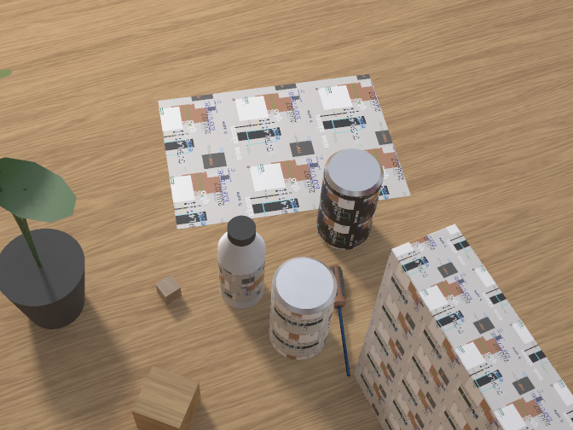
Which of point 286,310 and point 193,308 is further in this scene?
point 193,308

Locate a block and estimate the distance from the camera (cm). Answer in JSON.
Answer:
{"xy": [168, 289], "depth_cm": 92.3}

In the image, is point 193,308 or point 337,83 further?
point 337,83

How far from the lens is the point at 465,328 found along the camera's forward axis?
0.64 m

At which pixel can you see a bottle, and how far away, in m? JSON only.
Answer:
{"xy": [241, 264], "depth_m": 0.856}

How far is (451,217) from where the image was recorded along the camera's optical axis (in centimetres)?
101.9

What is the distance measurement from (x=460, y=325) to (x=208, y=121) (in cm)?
55.2

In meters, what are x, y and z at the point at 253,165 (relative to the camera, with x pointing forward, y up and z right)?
(1.050, 0.063, -0.042)

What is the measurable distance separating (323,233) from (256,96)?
9.70 inches

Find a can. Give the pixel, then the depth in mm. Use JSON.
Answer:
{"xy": [349, 198], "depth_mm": 891}

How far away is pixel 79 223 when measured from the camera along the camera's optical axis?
39.01 inches

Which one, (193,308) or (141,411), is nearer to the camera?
(141,411)

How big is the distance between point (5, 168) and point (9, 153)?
30.9 centimetres

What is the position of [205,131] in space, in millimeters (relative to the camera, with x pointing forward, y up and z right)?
(1077, 111, -108)

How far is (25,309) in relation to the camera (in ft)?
2.78

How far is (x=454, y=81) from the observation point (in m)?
1.15

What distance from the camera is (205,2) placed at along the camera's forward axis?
1212 mm

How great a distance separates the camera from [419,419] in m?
0.75

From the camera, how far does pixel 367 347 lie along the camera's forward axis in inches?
32.26

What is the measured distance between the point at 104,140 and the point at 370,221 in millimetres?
371
